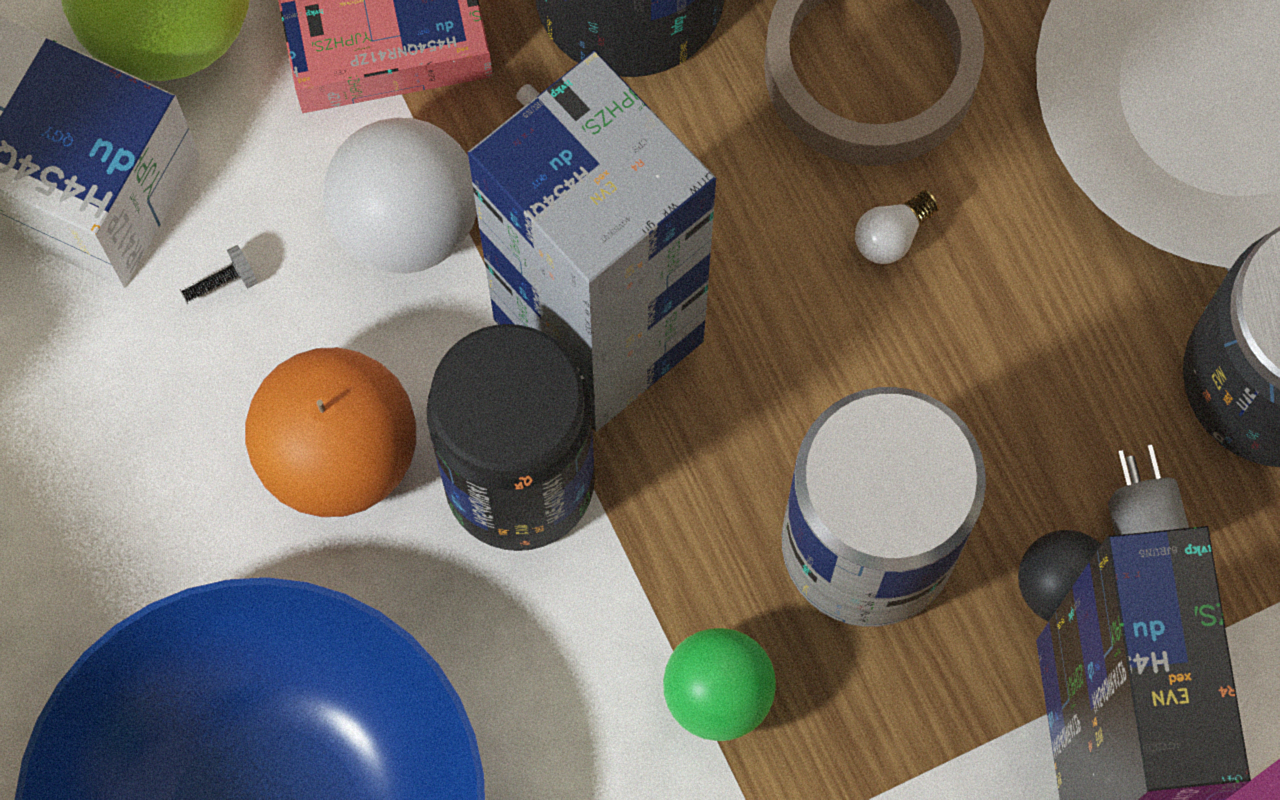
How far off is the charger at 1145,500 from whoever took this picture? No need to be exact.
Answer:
113 centimeters
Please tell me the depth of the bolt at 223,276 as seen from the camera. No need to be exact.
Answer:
118 centimeters
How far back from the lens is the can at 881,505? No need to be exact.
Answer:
105 centimeters
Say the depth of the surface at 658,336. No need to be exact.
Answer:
112 centimeters
